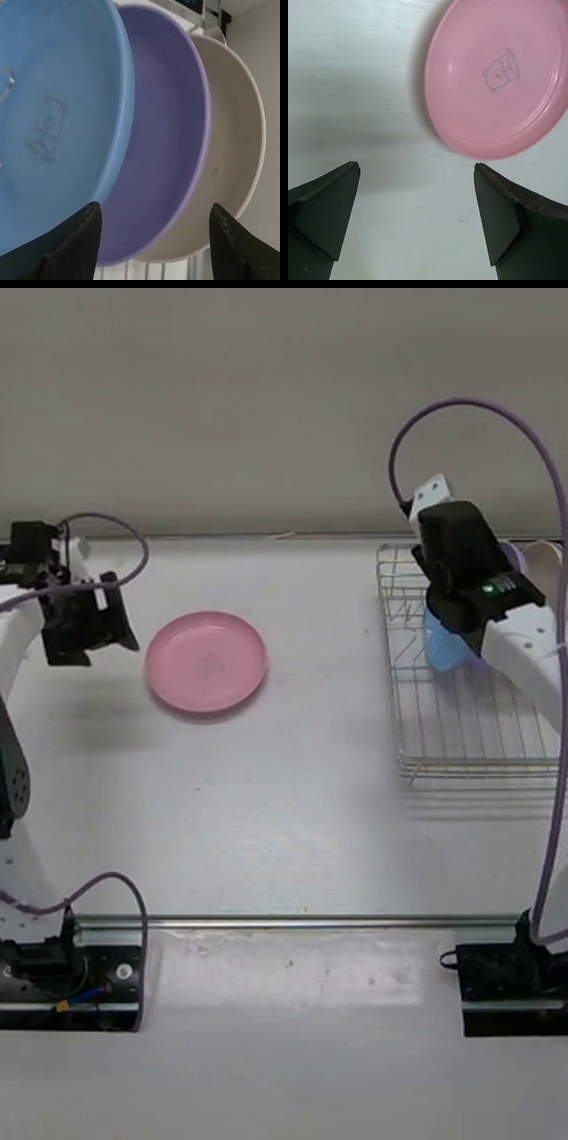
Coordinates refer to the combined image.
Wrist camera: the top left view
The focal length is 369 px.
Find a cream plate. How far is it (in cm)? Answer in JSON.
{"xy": [240, 137], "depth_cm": 28.3}
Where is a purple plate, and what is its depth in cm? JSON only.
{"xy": [164, 128], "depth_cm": 26.0}
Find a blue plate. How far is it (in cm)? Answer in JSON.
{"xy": [37, 137], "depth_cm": 25.8}
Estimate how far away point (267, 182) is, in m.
0.529
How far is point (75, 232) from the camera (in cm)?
10.9
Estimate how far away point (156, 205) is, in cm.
24.5
